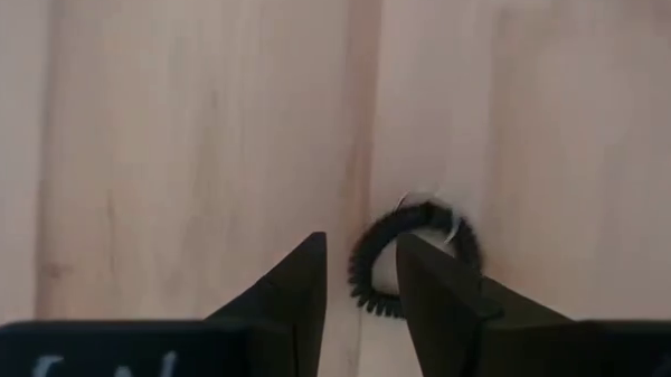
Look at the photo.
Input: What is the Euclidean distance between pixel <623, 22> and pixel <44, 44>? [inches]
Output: About 9.8 inches
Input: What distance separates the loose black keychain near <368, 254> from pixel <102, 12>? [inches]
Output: About 6.1 inches
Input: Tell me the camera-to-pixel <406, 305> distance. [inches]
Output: About 3.7 inches
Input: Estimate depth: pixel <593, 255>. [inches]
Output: About 6.1 inches
